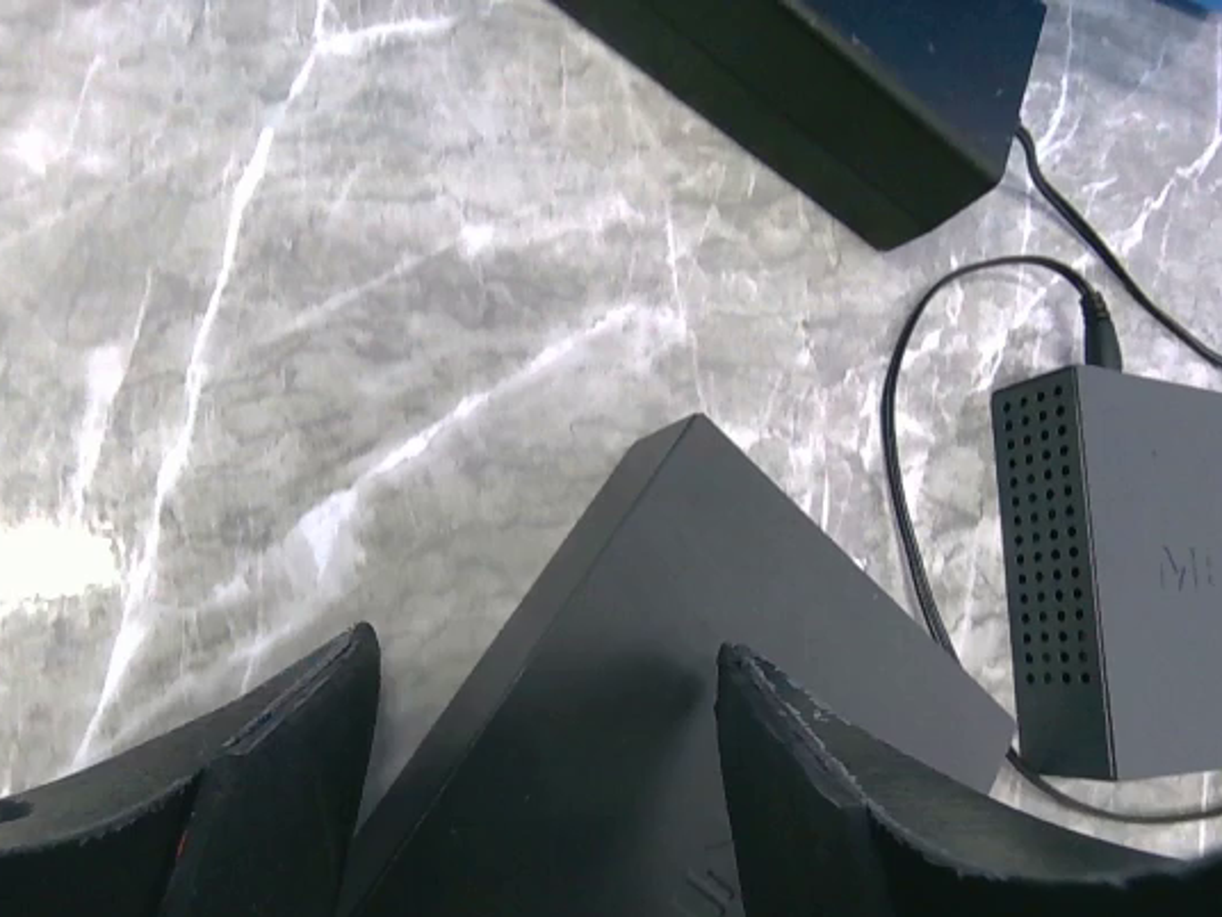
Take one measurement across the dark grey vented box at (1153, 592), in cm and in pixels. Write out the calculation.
Actual size ≈ 9.8 cm
Edge pixels: (1153, 382), (1153, 774)
Size in the image = 774 - 382 = 392 px
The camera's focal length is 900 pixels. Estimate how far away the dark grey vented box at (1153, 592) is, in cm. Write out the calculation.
Depth = focal length · actual size / size in the image = 900 · 9.8 / 392 = 22.5 cm
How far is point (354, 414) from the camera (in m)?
0.161
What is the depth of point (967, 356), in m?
0.234
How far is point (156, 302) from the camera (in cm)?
14.8
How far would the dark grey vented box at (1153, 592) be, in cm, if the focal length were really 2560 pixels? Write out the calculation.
Depth = focal length · actual size / size in the image = 2560 · 9.8 / 392 = 64.0 cm
